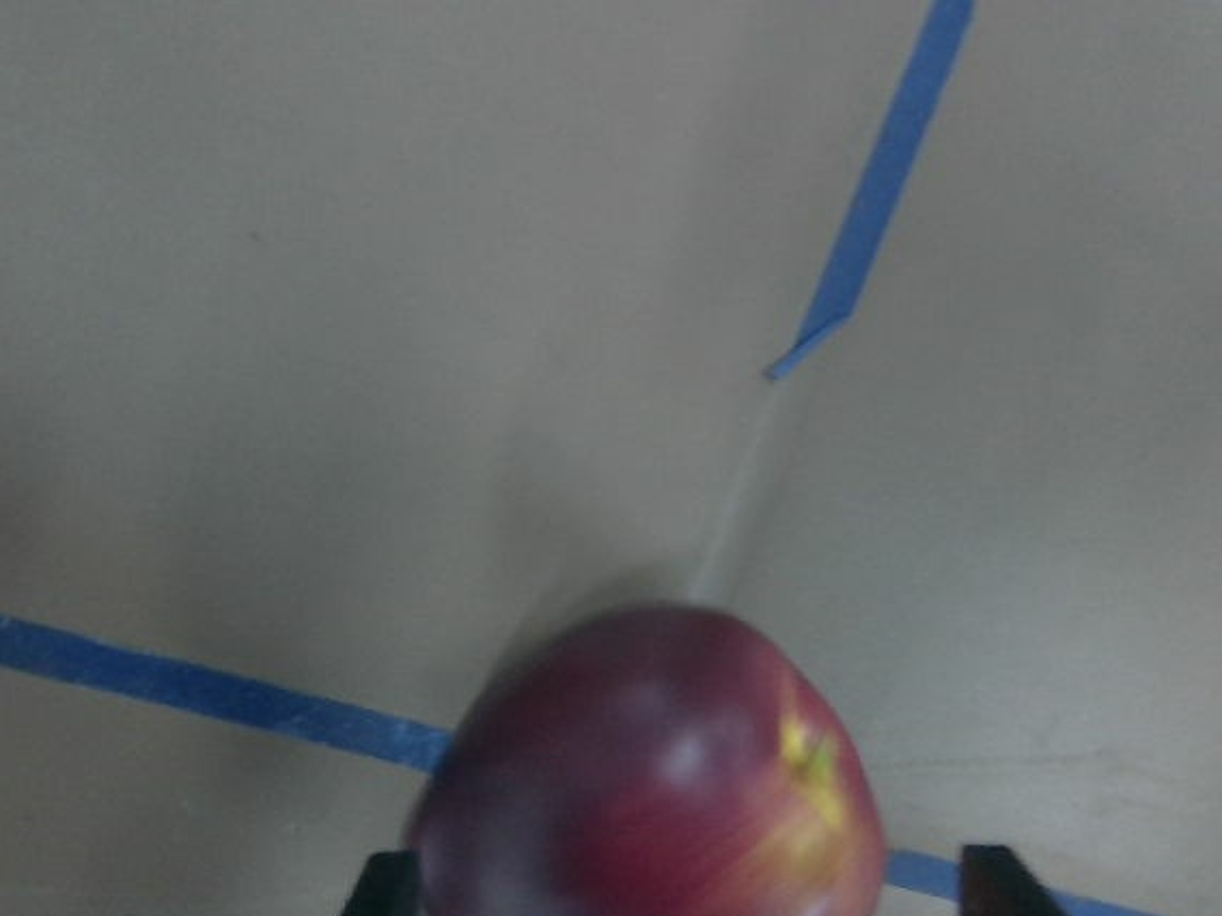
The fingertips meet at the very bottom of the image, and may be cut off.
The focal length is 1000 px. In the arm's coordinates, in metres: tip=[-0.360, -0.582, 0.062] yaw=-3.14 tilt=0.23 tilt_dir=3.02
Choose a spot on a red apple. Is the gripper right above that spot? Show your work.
Red apple: pixel (647, 830)
Going straight down, the gripper lands at: (631, 794)
Gap right in the image ≈ 0.003 m
Gap up in the image ≈ -0.007 m
Image right, in the arm's axes = (cos(yaw), sin(yaw)) = (cos(-3.14), sin(-3.14)) = (-1.000, -0.002)
Image up, in the arm's axes = (-sin(yaw), cos(yaw)) = (0.002, -1.000)
Move = gap right × image right + gap up × image up = 0.003 × (-1.000, -0.002) + (-0.007) × (0.002, -1.000) = (-0.003, 0.007) m
Target = tip + move = (-0.360, -0.582) + (-0.003, 0.007) = (-0.363, -0.575) m
Distance to move = √((-0.003)² + 0.007²) = 0.008 m
Lined up (within 0.02 m)? 0.008 < 0.02, so yes
